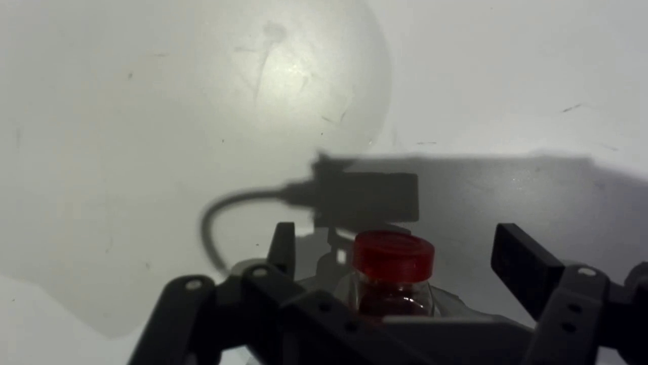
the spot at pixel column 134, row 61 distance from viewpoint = 22.0 cm
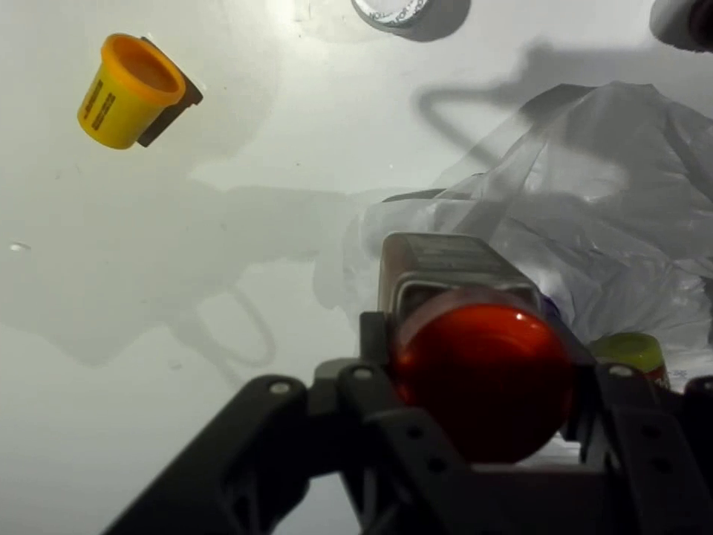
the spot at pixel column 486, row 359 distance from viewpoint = 13.2 cm
